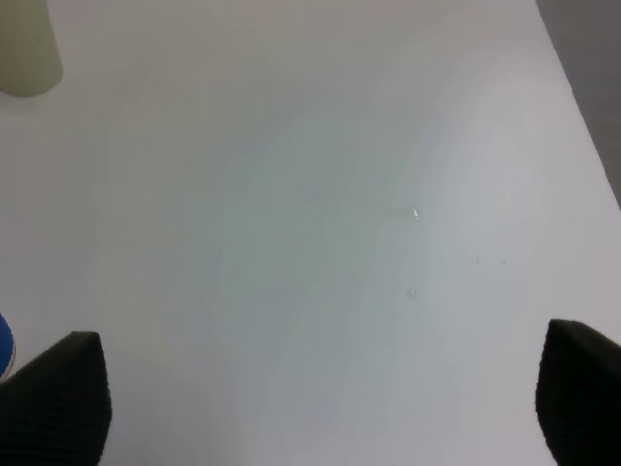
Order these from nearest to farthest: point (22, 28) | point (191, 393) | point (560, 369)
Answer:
point (560, 369) → point (191, 393) → point (22, 28)

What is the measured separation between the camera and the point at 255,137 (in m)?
0.47

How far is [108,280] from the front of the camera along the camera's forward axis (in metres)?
0.38

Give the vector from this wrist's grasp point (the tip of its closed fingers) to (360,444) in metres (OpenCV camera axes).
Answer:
(0.024, 0.088, 0.214)

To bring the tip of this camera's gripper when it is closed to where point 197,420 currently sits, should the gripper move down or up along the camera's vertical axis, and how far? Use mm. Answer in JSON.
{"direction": "down", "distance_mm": 74}

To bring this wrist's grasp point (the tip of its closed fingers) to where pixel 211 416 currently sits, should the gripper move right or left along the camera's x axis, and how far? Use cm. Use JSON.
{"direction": "left", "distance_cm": 6.0}

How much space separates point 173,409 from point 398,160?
0.26 m

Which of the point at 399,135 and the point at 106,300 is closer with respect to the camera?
the point at 106,300

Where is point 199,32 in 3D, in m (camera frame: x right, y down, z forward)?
(-0.103, -0.184, 0.543)

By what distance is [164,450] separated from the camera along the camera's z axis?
12.59 inches

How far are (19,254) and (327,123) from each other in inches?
9.84

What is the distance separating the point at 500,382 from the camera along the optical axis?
1.202 ft

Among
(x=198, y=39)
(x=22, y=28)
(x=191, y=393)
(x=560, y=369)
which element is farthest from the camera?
(x=198, y=39)

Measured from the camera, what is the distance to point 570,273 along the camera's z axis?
0.42 m

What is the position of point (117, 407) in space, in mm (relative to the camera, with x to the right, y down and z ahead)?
(-108, 96, 331)

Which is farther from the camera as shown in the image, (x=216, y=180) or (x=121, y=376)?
(x=216, y=180)

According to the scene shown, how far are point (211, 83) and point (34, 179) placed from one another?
163 millimetres

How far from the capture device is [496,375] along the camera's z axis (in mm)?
369

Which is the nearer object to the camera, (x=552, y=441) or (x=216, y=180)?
(x=552, y=441)

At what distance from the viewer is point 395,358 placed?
0.37 metres

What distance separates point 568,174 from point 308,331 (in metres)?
0.26

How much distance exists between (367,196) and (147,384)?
207 millimetres

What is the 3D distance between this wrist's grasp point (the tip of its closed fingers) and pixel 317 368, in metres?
0.24

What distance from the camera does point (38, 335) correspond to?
0.35 meters

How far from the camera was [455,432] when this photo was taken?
1.130 ft

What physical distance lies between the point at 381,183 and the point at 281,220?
88 millimetres

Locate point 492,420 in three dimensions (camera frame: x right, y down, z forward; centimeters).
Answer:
(10.6, 11.0, 35.1)
